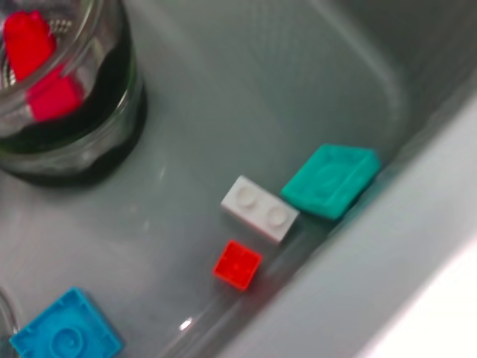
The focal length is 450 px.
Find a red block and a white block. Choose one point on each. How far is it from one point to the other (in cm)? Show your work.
Red block: at (237, 265), depth ≈ 19.6 cm
White block: at (247, 201), depth ≈ 20.4 cm
Gap across the image ≈ 2.7 cm
Depth gap = 20.4 - 19.6 = 0.8 cm
Straight-line distance = √(gap across the image² + depth gap²) = √(2.7² + 0.8²) = 2.8 cm
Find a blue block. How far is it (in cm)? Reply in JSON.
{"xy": [71, 330], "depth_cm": 19.2}
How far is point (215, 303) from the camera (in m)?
0.200
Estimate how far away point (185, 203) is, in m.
0.213
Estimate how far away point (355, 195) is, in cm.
19.1
